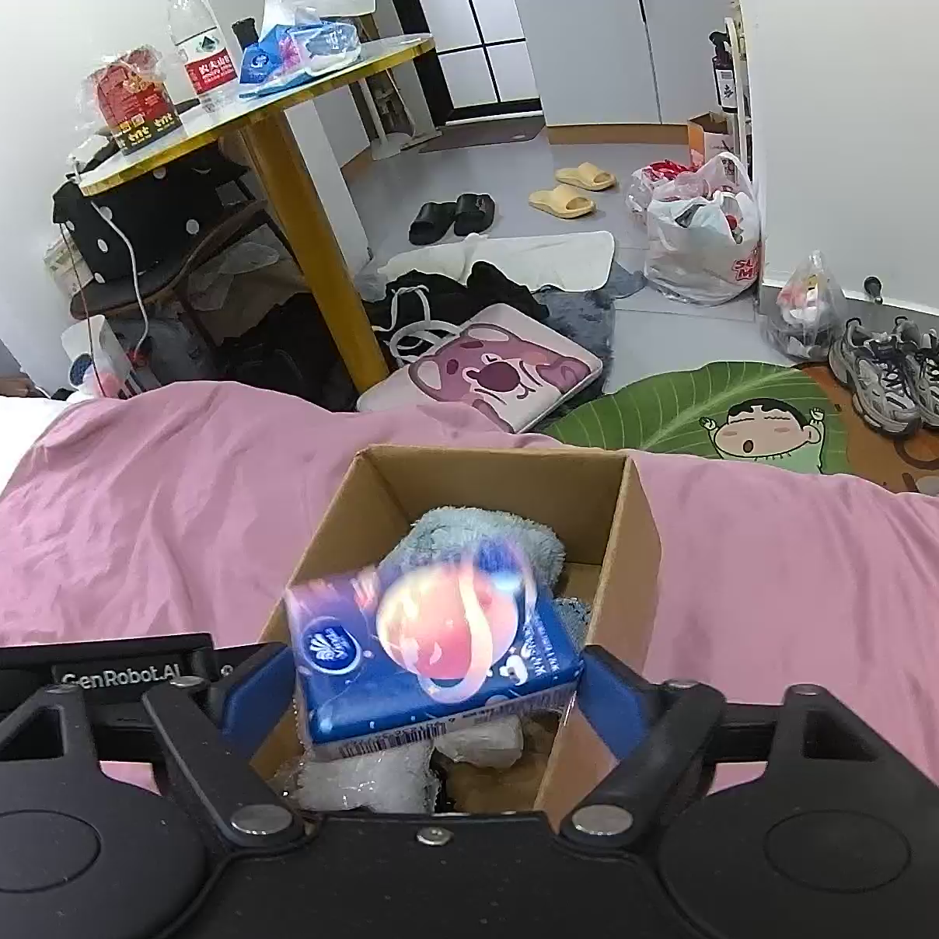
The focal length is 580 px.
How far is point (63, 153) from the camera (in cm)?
97.9
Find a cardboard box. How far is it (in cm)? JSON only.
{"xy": [587, 493], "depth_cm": 27.1}
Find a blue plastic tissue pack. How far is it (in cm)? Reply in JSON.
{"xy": [418, 654], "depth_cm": 12.5}
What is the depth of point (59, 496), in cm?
54.7
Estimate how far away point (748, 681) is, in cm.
26.2
